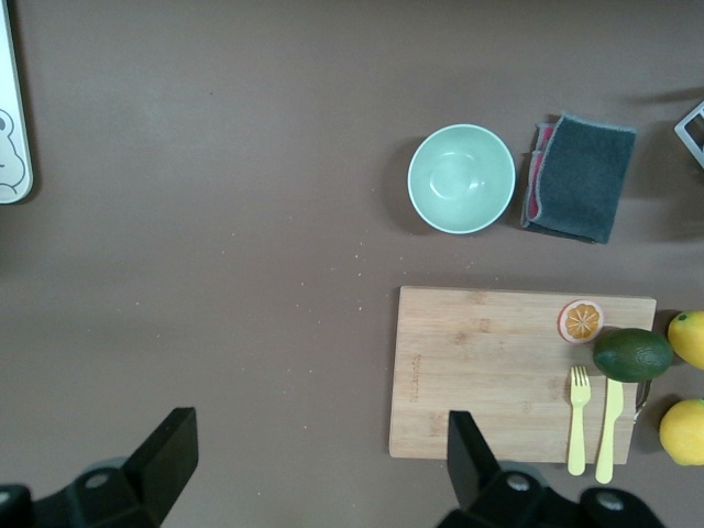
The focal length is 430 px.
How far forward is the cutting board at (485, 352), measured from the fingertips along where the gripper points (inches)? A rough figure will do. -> 15
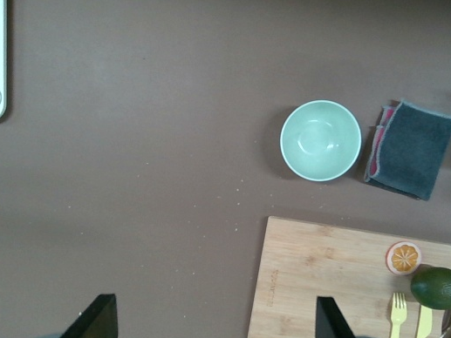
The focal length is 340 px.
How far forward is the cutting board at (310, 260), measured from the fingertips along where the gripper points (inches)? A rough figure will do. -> 15
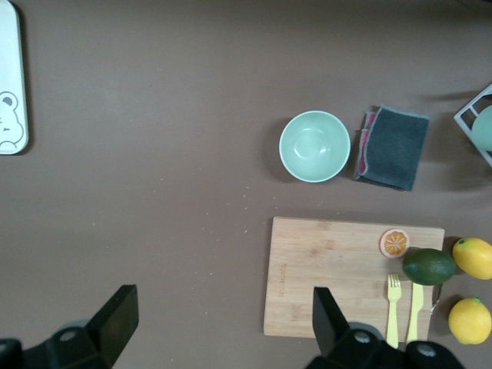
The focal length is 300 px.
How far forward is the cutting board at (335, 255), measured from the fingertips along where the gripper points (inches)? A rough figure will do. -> 15
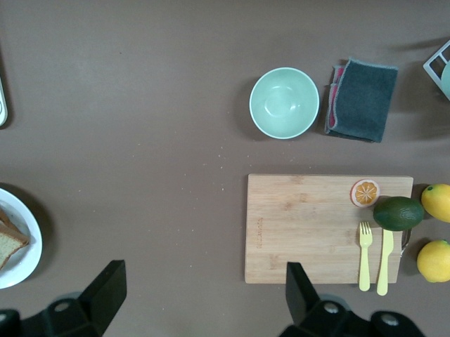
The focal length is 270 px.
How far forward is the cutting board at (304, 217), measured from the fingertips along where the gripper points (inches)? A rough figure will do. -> 15
